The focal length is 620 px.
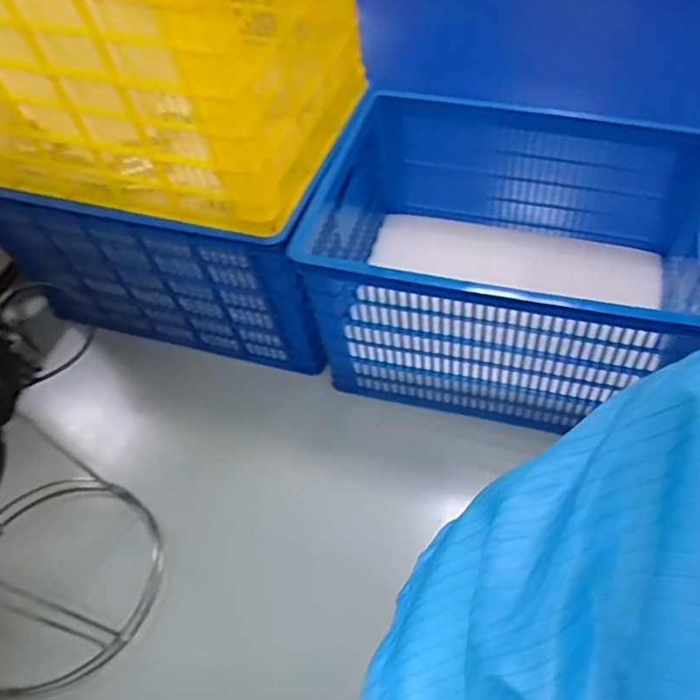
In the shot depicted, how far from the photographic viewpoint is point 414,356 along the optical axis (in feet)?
3.720

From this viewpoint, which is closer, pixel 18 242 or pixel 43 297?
pixel 18 242

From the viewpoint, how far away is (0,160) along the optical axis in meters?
1.129

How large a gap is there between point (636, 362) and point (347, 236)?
25.72 inches

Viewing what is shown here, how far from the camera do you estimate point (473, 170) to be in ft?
4.330

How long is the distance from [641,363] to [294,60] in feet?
2.513

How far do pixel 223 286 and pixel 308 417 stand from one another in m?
0.298

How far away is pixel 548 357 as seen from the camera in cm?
102.0

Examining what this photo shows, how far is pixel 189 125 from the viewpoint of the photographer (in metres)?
0.894

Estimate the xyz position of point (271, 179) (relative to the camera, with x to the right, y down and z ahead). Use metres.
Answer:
(-0.116, -0.266, 1.004)

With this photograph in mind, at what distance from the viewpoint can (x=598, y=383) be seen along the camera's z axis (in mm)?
1035

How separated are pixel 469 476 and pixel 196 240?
65.4cm

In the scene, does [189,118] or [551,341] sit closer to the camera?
[189,118]

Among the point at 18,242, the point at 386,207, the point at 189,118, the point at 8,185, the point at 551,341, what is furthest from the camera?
the point at 386,207

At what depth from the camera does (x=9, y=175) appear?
1.153 metres

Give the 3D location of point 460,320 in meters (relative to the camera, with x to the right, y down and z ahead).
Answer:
(0.184, -0.049, 1.002)

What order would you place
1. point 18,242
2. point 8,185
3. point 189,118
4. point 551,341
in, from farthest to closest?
point 18,242, point 8,185, point 551,341, point 189,118

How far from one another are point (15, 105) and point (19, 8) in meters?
0.185

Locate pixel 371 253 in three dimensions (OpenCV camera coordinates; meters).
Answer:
(0.054, -0.213, 1.385)

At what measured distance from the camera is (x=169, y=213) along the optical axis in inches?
42.93

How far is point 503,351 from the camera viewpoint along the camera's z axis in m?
1.044

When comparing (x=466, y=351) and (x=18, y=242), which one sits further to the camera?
(x=18, y=242)

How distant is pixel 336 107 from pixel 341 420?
23.48 inches
